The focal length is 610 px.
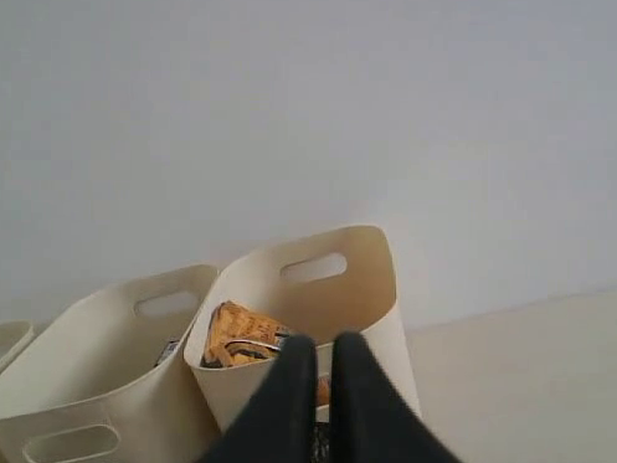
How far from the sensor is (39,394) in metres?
0.61

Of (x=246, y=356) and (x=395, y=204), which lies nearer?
(x=246, y=356)

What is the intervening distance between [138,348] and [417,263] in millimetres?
339

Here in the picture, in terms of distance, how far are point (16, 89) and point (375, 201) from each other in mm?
393

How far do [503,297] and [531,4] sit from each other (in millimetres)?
314

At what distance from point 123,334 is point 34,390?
0.13m

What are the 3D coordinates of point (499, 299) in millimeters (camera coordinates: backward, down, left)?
(-693, 77, -217)

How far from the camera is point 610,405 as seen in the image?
505 mm

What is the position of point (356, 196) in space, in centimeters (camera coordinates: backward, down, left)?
(-66.1, -3.8, -5.3)

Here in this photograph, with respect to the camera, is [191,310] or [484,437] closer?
[484,437]

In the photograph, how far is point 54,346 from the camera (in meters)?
0.65

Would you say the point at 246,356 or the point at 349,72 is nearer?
the point at 246,356

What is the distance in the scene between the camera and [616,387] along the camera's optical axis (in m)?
0.52

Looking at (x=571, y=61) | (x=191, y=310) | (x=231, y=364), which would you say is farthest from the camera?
(x=191, y=310)

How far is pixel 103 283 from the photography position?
726mm

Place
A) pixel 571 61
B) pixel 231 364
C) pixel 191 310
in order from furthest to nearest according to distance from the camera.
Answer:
pixel 191 310, pixel 571 61, pixel 231 364

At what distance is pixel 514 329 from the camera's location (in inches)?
25.73

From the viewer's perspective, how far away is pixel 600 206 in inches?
25.30

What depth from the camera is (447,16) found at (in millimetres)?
584

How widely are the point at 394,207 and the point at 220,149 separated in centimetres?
19.7

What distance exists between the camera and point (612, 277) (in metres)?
0.67

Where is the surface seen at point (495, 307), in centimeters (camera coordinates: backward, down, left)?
(-69.6, 8.6, -21.4)

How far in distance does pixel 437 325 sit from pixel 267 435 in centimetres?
65.2
